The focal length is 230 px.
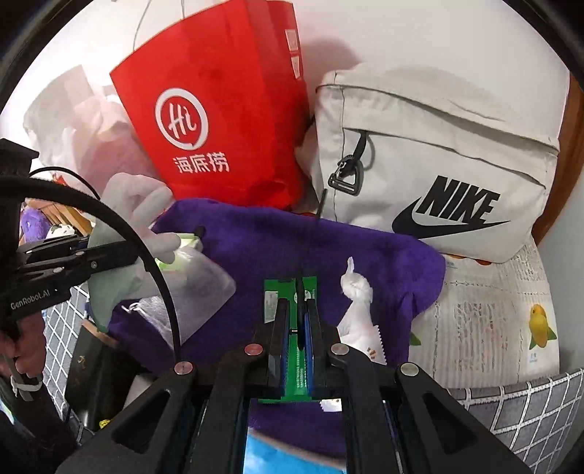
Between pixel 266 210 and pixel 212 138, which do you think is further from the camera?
pixel 266 210

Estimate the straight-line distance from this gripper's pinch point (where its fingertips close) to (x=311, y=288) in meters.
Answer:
0.10

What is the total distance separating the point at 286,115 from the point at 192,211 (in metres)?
0.19

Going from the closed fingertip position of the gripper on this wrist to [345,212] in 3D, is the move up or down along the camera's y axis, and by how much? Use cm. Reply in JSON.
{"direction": "up", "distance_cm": 7.4}

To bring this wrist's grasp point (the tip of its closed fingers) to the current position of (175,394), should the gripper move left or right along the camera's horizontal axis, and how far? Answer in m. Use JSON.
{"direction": "left", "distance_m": 0.039}

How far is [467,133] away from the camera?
14.9cm

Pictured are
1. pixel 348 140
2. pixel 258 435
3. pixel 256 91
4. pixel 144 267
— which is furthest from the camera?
pixel 348 140

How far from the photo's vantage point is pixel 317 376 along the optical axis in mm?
71

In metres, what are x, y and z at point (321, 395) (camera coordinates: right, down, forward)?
(0.009, 0.052, 0.067)

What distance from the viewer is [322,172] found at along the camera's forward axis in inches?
9.02

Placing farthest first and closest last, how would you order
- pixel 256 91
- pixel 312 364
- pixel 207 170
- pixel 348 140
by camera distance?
pixel 207 170, pixel 348 140, pixel 256 91, pixel 312 364

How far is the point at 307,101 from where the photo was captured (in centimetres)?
24.7

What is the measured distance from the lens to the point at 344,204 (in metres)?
0.23

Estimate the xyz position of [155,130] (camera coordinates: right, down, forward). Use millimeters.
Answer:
(-186, -156, 223)

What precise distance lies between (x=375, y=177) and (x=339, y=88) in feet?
0.32

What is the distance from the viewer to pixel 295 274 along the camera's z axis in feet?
0.79

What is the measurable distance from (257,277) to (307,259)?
0.06m

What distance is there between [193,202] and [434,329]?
0.34 metres

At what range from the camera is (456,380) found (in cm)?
14.6

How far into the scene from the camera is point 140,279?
13.6cm

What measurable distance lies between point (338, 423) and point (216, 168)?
29.8 centimetres

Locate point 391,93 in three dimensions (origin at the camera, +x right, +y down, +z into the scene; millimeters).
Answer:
(86, -141, 155)

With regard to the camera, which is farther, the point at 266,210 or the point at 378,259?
the point at 266,210

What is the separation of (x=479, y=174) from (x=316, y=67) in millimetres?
252

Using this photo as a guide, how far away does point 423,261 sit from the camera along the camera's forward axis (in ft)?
0.62

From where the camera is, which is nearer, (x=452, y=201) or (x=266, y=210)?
(x=452, y=201)

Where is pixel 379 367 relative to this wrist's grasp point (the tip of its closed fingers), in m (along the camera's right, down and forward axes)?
(0.030, 0.009, -0.056)
